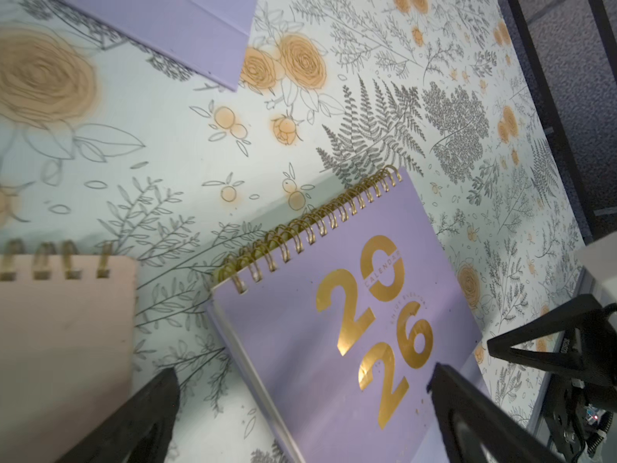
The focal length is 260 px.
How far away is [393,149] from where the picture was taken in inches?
9.02

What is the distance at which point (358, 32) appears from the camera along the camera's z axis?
228 millimetres

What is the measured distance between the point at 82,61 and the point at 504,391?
39.8 centimetres

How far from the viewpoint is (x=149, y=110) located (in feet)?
0.418

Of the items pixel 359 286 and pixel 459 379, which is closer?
pixel 459 379

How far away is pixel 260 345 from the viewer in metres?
0.103

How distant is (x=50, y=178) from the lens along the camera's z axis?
0.339ft

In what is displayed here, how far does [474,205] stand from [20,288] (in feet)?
1.158

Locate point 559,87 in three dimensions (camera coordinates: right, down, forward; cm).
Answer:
(45.4, -24.5, 47.8)

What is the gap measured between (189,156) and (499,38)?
543mm

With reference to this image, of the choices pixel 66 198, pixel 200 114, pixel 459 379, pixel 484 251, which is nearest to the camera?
pixel 459 379

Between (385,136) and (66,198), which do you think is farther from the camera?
(385,136)

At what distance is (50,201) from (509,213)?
16.89 inches

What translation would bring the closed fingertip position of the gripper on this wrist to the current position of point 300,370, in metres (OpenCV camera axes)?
(-0.002, 0.005, 0.014)

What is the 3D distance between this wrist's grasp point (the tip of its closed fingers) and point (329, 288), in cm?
4.0

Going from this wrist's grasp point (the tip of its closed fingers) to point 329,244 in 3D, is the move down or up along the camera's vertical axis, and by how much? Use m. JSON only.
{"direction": "up", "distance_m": 0.044}

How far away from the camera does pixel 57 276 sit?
9.3cm

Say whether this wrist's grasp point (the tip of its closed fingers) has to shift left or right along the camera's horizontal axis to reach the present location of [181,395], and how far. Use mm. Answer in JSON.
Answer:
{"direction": "left", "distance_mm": 55}

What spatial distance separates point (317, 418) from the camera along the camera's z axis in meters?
0.111

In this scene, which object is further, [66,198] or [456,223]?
[456,223]

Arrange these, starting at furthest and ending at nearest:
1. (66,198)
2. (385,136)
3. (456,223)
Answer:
(456,223), (385,136), (66,198)

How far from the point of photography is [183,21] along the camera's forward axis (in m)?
0.140

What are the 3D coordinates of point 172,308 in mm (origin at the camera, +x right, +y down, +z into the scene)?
(-63, 33, 120)

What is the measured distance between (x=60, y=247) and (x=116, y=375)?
2.08 inches

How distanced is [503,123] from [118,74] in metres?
0.454

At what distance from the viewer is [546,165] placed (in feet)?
1.474

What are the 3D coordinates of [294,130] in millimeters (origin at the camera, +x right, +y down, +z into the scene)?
(-9, -64, 174)
